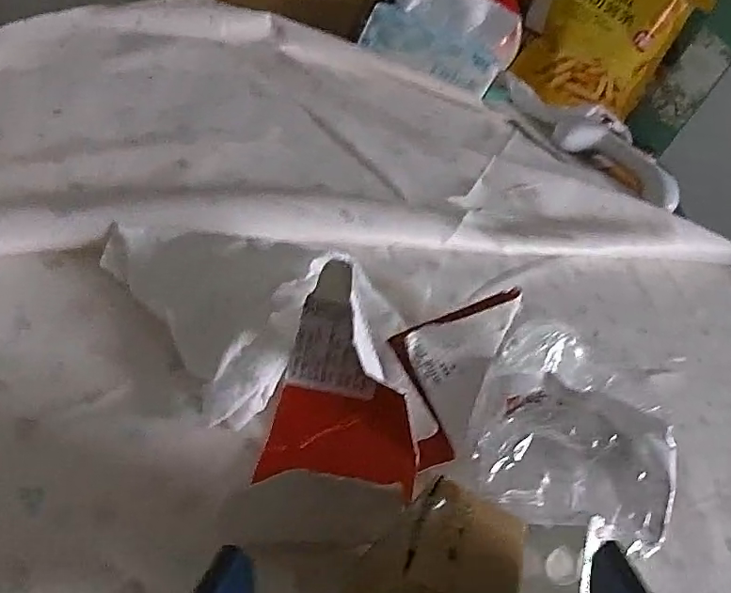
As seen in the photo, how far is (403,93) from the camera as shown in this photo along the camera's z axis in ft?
1.607

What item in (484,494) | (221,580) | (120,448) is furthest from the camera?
(484,494)

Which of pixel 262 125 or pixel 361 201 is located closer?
pixel 361 201

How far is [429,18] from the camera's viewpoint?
0.548 metres

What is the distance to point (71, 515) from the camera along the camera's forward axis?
0.415 feet

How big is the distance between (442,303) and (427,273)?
0.022m

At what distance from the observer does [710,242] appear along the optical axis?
0.513 m

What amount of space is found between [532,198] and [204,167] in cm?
23.2

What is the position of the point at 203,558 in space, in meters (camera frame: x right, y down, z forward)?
(-0.043, 0.065, 0.132)

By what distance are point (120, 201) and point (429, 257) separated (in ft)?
0.492

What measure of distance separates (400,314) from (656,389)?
0.154 metres

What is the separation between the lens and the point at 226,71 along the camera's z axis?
39.1 cm

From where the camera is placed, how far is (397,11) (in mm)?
536

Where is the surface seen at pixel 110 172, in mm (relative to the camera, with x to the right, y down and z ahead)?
(-116, -61, 245)

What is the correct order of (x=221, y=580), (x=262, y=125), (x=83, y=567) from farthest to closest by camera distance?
(x=262, y=125)
(x=83, y=567)
(x=221, y=580)

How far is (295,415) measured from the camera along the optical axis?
175mm

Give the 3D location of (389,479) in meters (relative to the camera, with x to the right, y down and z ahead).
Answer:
(0.007, 0.055, 0.168)

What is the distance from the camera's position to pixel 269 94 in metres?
0.380

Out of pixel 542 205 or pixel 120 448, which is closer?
pixel 120 448

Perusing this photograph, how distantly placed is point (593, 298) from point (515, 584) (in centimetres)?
25.8

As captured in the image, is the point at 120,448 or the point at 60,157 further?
the point at 60,157

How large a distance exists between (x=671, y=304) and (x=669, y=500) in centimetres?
26.0

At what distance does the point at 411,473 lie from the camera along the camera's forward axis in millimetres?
170
